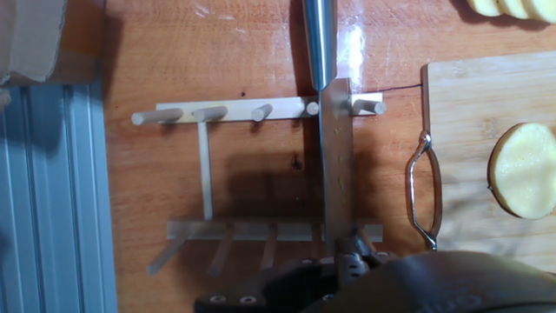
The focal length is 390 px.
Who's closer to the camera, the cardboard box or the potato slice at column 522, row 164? the cardboard box
